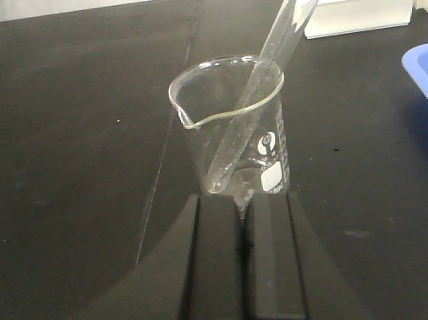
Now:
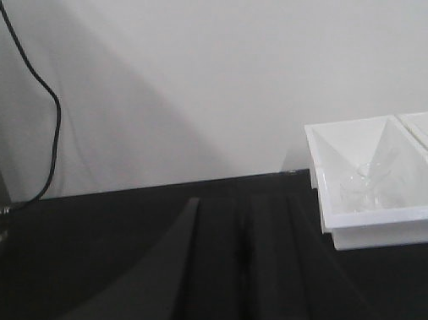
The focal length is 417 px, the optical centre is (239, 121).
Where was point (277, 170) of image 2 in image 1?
out of view
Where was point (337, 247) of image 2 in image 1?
[309, 36]
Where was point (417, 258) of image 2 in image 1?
[392, 37]
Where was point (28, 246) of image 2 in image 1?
out of view
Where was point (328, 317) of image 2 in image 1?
on the gripper
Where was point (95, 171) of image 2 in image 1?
out of view
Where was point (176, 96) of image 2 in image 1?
out of view
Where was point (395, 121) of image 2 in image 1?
out of view
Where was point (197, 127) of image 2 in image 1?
out of view
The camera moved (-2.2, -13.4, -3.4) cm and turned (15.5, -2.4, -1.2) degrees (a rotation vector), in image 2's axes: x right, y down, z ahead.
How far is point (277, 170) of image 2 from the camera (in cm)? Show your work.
Match in image 1: out of view, so can't triangulate
Depth ≈ 82.9 cm
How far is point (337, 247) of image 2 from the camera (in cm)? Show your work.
Match in image 1: (309, 36)
Lens distortion: small
Without the rotation = (309, 36) rotated by (-15.5, 2.4, 1.2) degrees = (326, 151)
Shift in y = 151 - 247 = -96 px
Pixels from centre = 151 - 121 = 30 px
Depth = (focal length × move down - pixels from centre × move ahead) / shift = (417 × (-13.4) - 30 × (-3.4)) / (-96) = (-5587.8 - (-102)) / (-96) = -5485.8 / (-96) = 57.1 cm
